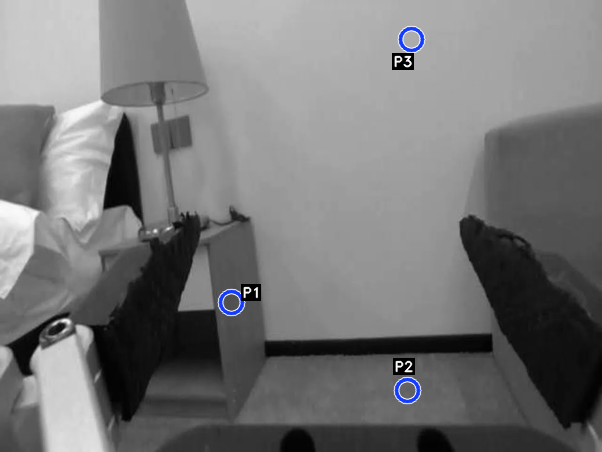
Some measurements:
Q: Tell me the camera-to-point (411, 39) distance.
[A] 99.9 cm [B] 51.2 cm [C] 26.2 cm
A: A
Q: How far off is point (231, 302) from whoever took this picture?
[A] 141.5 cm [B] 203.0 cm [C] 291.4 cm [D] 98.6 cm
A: D
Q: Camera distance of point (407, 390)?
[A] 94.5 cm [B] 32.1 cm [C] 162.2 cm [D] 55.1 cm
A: A
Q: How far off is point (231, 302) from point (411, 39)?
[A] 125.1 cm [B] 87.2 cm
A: B
